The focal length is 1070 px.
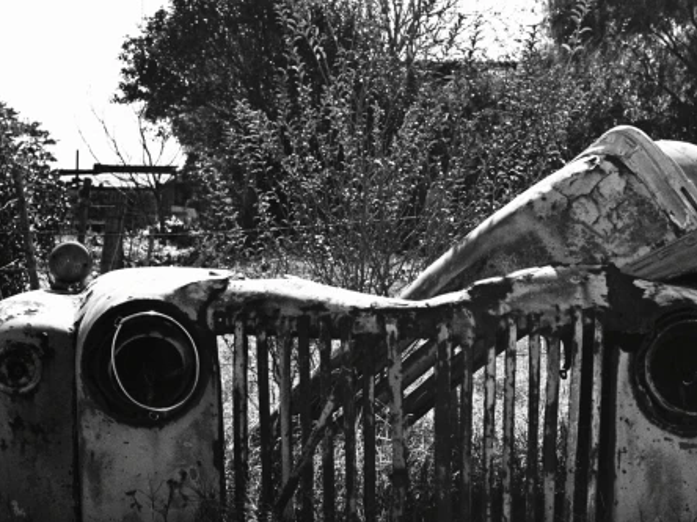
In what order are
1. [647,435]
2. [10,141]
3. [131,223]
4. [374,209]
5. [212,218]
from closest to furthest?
[647,435] < [374,209] < [212,218] < [10,141] < [131,223]

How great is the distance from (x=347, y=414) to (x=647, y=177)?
1415 millimetres

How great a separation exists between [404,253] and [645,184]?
3140 millimetres

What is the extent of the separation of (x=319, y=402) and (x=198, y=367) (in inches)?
21.3

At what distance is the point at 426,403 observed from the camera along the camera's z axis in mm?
4328

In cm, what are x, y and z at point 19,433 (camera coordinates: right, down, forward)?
(-117, 61, 383)

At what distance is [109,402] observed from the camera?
12.1ft

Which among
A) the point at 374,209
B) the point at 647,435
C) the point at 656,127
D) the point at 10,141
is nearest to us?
the point at 647,435

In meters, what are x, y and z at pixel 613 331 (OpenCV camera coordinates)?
(0.90, 0.24, 3.61)

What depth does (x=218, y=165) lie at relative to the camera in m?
8.88

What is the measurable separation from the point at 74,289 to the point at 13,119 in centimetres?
835

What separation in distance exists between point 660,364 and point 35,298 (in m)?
2.36

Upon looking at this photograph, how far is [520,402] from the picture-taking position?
6.98 metres

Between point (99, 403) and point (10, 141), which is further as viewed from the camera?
point (10, 141)

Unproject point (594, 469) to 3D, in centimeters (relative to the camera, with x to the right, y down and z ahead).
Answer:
(83, 71, 360)

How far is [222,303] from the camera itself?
378 centimetres

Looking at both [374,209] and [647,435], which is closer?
[647,435]

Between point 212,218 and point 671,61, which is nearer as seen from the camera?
point 212,218

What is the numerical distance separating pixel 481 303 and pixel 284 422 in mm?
815

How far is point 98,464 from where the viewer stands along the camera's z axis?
3.70 meters

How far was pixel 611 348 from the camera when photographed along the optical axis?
11.9 feet

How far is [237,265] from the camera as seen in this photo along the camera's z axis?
8.05 m

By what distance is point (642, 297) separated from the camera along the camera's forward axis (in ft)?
11.7
